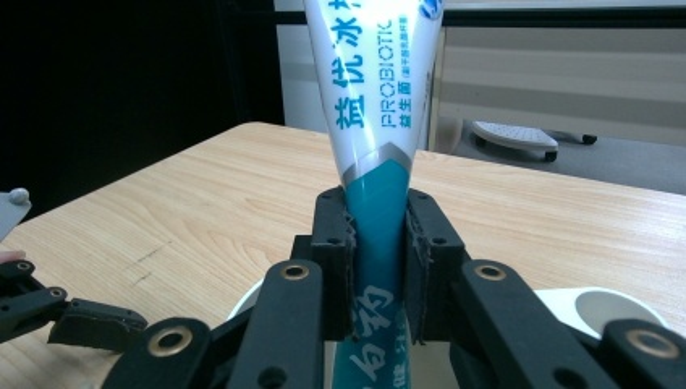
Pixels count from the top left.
Q1. What's the distance to the spot at (478,180) from the camera position? Tell me briefly.
A1. 361 mm.

Q2. Find the distance between the tube at (381,122) and the camera. Tell me briefly.
A2. 88 mm, roughly.

Q3. Tell me whether the spot at (402,229) is closer to the camera than the spot at (518,85). True or false?
A3. True.

Q4. From this vantage point, how far off is the spot at (141,158)? Tell me briefly.
A4. Depth: 1345 mm.

Q5. Tell me if the spot at (246,167) is farther away than the spot at (115,34). True or false?
A5. False.

Q6. Depth of the spot at (500,96) from the viewer? Tell me briefly.
A6. 1279 mm or so.

